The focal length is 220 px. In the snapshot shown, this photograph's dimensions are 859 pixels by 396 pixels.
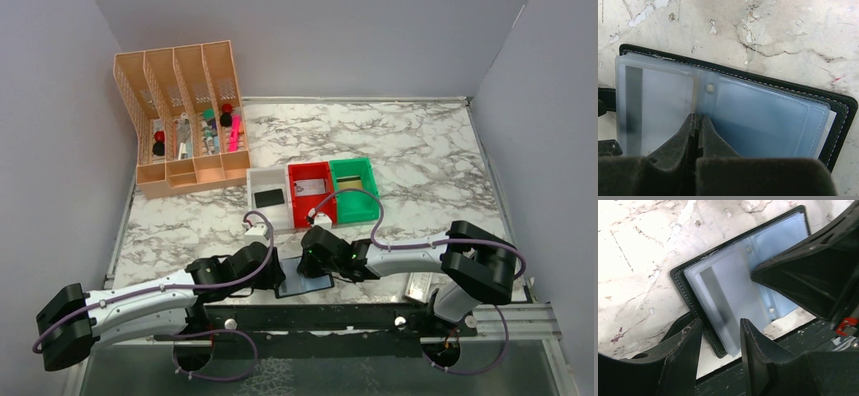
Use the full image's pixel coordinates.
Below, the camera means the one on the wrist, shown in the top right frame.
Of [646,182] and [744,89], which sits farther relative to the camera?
[744,89]

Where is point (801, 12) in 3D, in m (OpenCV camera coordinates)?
(0.037, -0.043, 0.113)

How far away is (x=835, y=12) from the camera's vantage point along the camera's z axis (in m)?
0.108

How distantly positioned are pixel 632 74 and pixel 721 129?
70mm

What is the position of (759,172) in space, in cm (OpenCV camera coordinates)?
(0.5, 1.1, 3.3)

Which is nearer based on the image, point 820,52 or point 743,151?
point 820,52

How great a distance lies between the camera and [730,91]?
0.134 m

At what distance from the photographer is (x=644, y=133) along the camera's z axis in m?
0.159

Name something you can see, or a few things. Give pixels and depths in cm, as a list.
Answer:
- pale card (655,105): 14.8 cm

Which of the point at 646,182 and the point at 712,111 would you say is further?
the point at 712,111

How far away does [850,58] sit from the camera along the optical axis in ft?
0.366

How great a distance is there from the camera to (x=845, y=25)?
10.8 cm

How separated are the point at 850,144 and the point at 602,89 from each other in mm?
182

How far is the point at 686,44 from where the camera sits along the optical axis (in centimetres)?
14.1

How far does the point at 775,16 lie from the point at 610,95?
142mm

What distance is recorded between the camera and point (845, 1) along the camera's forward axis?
10.5cm

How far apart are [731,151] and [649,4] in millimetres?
115

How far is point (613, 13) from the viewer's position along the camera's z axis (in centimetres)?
15.5
